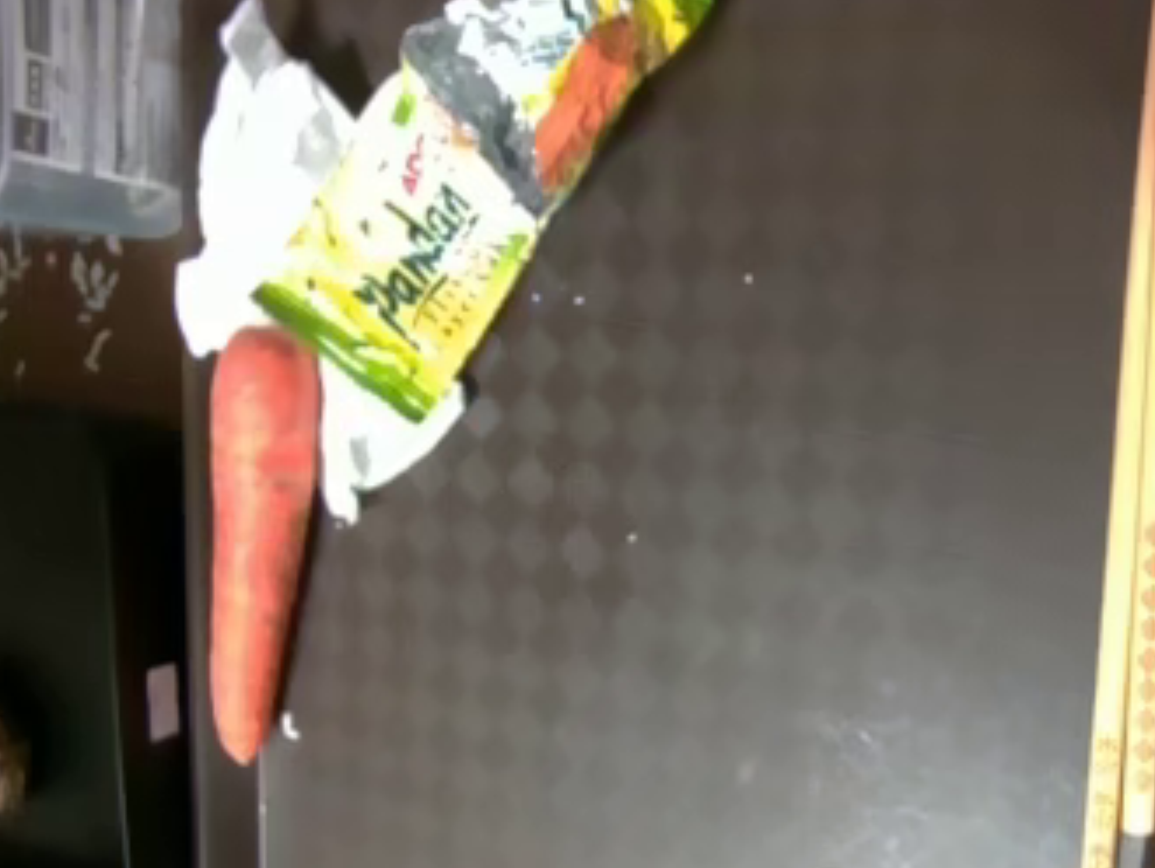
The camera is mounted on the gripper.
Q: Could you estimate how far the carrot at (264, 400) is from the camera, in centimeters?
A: 31.5 cm.
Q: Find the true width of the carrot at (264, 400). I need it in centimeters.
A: 2.5 cm.
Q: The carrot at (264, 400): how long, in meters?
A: 0.125 m.
